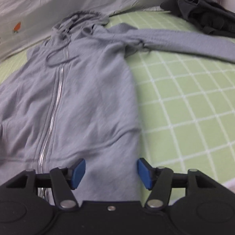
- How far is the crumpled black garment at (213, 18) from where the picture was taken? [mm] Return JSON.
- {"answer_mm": 283}
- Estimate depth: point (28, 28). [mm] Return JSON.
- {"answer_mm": 498}
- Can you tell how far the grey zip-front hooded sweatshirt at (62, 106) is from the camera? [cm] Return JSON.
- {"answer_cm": 23.6}
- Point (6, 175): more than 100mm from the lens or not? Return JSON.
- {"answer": true}
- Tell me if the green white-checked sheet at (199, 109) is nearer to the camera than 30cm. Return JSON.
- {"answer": true}
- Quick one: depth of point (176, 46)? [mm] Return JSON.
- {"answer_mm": 291}
